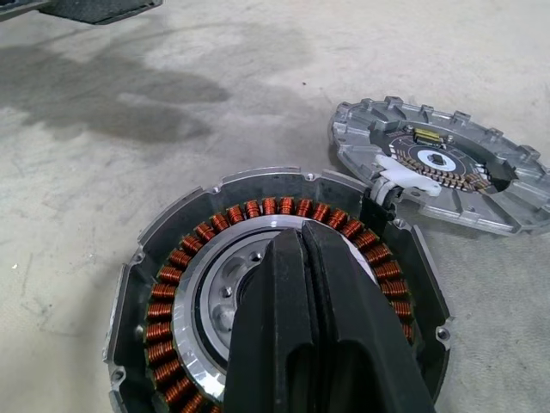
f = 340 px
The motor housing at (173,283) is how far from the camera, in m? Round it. 0.11 metres, roughly.
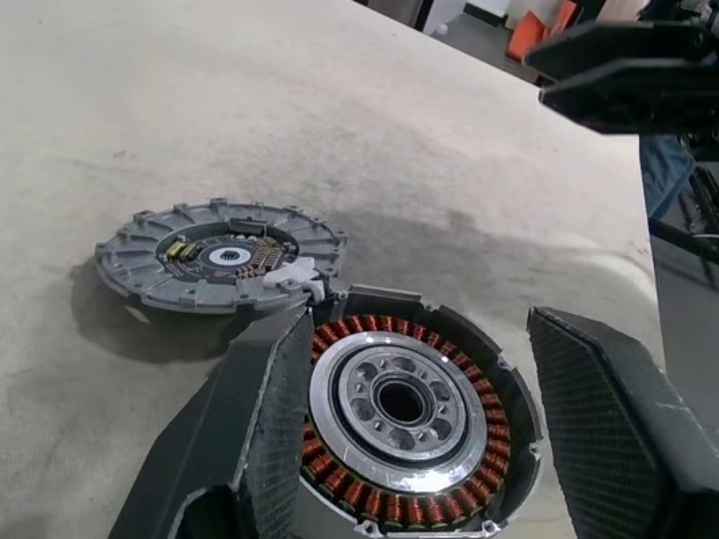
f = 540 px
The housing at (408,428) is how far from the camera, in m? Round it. 0.14 metres, roughly.
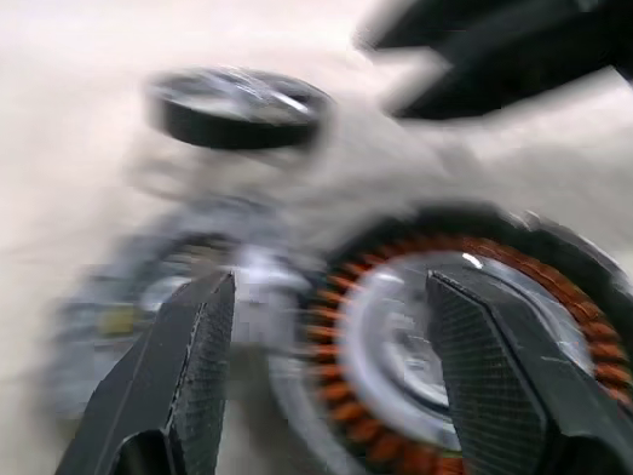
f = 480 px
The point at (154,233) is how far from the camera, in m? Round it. 0.16 metres, roughly.
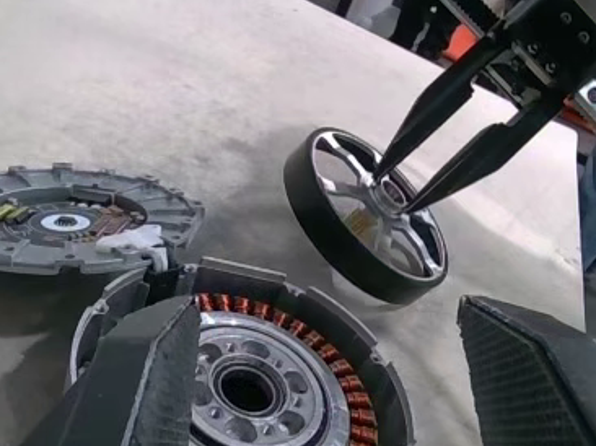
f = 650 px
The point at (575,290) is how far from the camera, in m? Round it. 0.33 metres, roughly.
